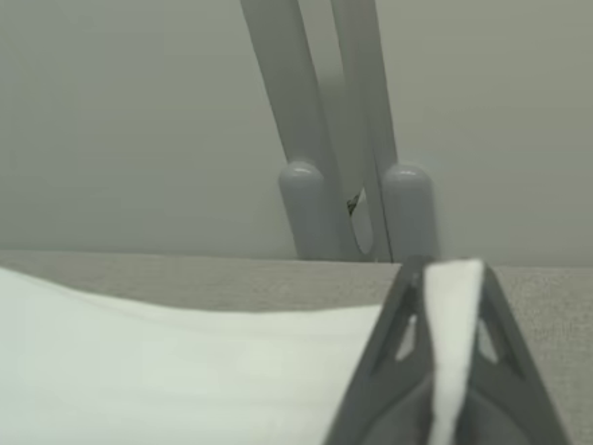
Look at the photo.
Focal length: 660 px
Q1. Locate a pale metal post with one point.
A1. (x=355, y=8)

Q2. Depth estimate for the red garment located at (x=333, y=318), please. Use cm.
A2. This photo doesn't show any red garment.

